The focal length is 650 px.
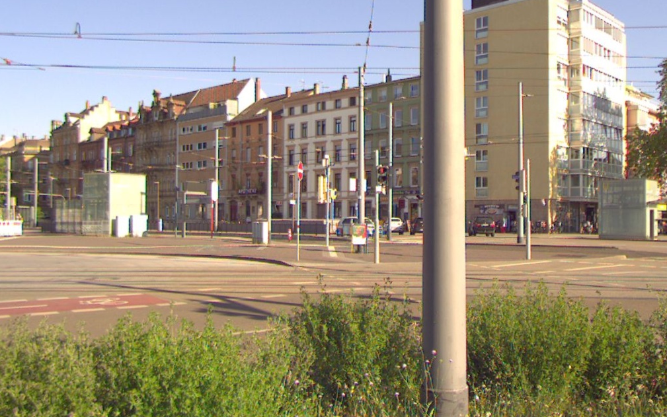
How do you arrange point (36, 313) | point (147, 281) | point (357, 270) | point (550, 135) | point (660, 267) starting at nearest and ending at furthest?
point (36, 313) → point (147, 281) → point (357, 270) → point (660, 267) → point (550, 135)

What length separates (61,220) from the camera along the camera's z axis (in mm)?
55798

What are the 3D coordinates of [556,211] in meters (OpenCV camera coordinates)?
(22.61, 0.25, 64.80)

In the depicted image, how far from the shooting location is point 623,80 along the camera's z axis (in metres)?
77.7

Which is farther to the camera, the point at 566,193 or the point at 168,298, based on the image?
the point at 566,193

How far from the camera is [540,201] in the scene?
6291 cm

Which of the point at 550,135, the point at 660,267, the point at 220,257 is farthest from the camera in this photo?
the point at 550,135

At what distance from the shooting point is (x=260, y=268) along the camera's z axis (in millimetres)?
17737

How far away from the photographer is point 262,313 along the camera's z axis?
9.93 m

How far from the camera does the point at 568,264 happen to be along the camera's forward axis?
1955 centimetres

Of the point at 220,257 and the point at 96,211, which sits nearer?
the point at 220,257

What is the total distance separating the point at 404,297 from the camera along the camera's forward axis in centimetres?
532

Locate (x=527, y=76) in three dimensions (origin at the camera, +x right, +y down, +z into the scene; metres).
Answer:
(19.28, -12.62, 63.86)

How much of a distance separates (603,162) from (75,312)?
225 ft

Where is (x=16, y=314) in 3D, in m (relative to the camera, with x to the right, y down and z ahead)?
(-4.62, 1.49, 9.73)

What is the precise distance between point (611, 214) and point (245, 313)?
42.8m

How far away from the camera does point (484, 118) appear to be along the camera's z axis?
2649 inches

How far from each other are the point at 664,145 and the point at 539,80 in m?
16.4

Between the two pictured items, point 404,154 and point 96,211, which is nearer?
point 96,211

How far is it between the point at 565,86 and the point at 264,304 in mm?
61743

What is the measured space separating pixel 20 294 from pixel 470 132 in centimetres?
6048

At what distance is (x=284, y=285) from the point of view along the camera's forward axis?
534 inches

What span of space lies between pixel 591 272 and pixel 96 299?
12.0m
